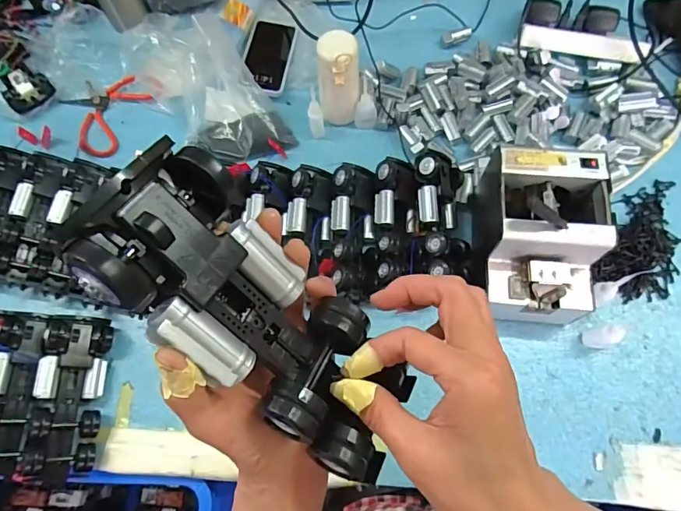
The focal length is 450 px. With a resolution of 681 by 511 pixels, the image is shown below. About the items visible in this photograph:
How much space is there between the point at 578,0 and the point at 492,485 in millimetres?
777

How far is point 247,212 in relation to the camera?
632mm

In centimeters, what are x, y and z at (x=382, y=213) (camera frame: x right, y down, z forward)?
(5.7, -5.7, 61.6)

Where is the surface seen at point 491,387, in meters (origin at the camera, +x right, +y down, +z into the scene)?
(0.067, 0.059, 0.202)

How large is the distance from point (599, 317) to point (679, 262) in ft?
0.464

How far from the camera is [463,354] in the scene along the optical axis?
20.8 centimetres

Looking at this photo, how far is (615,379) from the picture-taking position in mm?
571

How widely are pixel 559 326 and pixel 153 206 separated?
0.563 m

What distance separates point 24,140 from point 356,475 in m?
0.774

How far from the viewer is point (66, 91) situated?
0.748 m

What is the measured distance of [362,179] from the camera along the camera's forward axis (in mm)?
645

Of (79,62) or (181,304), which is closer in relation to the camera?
(181,304)

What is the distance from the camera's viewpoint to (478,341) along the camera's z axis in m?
0.221

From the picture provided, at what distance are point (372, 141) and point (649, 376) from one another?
497 mm

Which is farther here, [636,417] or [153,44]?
[153,44]

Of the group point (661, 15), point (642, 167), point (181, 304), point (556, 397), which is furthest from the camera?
point (661, 15)

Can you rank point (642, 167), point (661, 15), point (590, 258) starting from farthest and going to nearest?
point (661, 15) > point (642, 167) > point (590, 258)

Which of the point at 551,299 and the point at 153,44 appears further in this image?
the point at 153,44

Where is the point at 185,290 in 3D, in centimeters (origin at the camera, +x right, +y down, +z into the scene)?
(-6.8, 1.5, 19.8)

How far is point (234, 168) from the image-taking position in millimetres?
621

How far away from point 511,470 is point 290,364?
117mm

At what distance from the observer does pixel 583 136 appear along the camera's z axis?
0.676 metres

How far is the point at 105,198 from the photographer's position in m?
0.185
